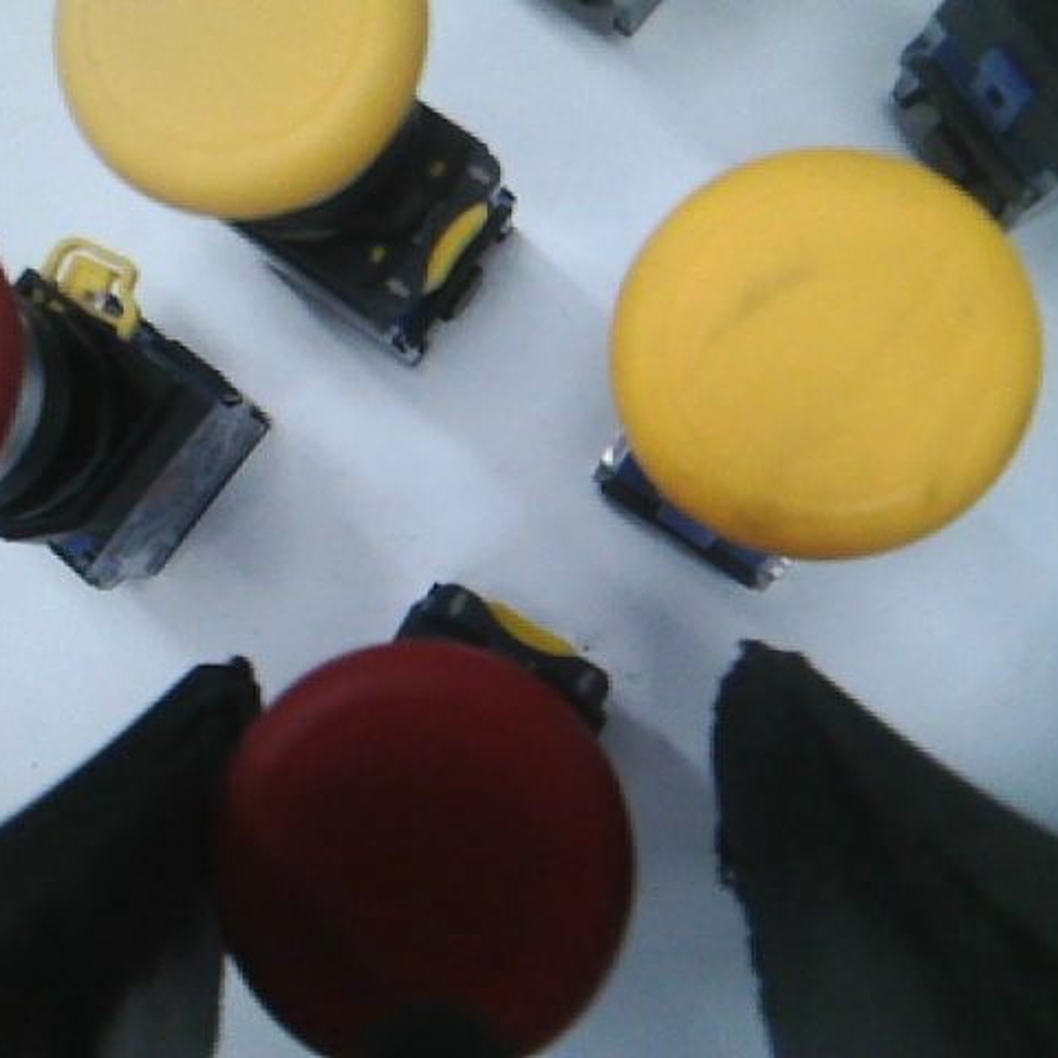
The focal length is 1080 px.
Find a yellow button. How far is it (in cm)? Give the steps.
Location: (827, 336)
Edges: (613, 353), (1039, 353)
Span in the image = 1039 - 613 = 426 px
True span: about 3.7 cm
Distance from the camera = focal length * true span / span in the image = 1080 * 3.7 / 426 = 9.4 cm
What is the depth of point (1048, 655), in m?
0.16
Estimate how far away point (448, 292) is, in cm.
16.0
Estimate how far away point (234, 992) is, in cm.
17.3
